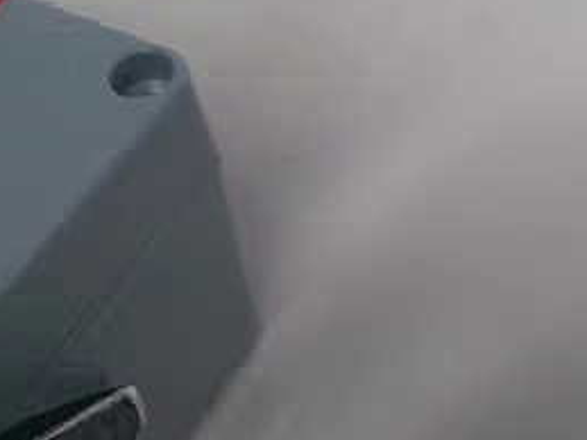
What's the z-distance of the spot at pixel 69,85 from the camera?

approximately 103 millimetres

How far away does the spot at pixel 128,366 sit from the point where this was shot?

approximately 111 millimetres

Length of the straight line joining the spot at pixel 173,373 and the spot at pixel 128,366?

approximately 11 millimetres

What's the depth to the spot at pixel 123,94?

approximately 104 millimetres

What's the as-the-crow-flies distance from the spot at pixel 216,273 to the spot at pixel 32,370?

approximately 36 millimetres

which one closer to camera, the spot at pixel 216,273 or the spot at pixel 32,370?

the spot at pixel 32,370

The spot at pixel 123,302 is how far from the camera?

approximately 106 millimetres

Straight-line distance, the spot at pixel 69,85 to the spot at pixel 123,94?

approximately 6 millimetres

